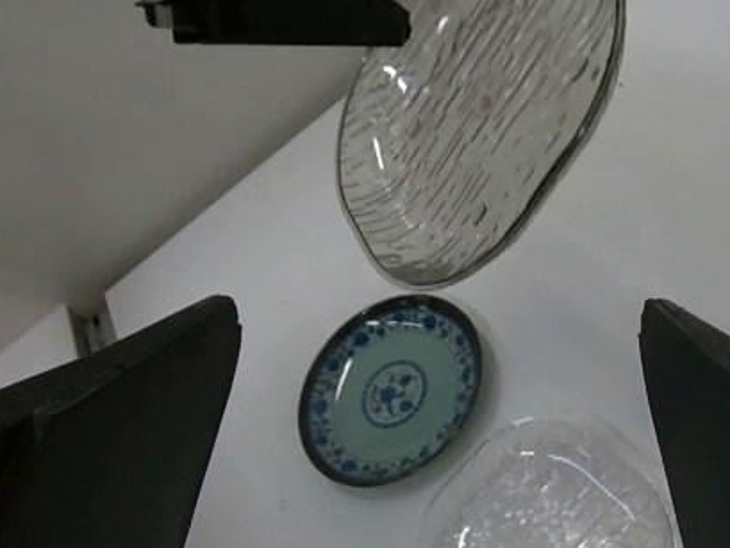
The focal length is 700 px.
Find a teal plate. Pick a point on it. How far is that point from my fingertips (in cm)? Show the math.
Where the fingertips would meet: pixel (436, 313), depth ≈ 14.9 cm
Teal plate: pixel (389, 390), depth ≈ 51.5 cm
Forward = object depth − fingertip depth = 51.5 − 14.9 = 36.6 cm
Right of the fingertips ≈ -4.8 cm
Down from the fingertips ≈ 10.3 cm
Distance = √(forward² + right² + down²) = √(36.6² + (-4.8)² + 10.3²) = 38.3 cm
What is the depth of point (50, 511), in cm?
8.3
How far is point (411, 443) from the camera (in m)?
0.479
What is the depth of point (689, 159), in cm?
53.8
